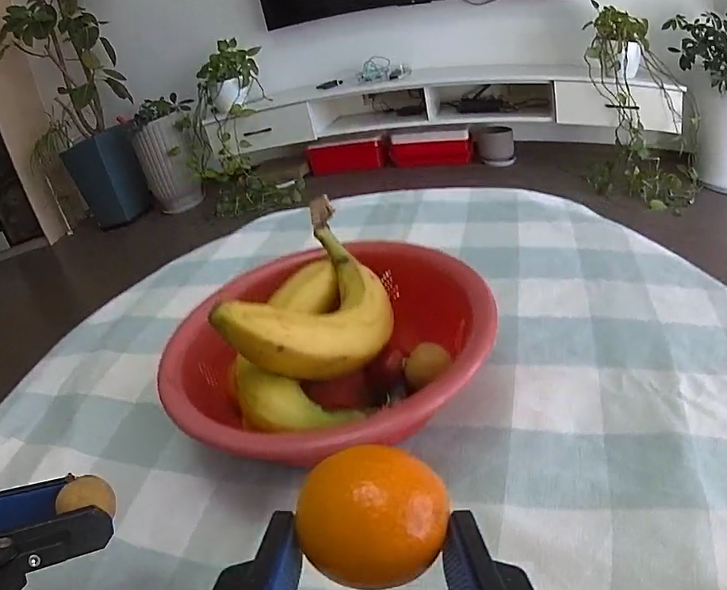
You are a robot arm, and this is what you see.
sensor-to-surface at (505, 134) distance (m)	1.95
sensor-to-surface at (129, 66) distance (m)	2.20
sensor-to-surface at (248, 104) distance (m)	2.09
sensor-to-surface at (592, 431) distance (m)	0.24
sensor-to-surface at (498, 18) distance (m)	1.84
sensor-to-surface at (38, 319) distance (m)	1.81
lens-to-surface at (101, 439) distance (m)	0.31
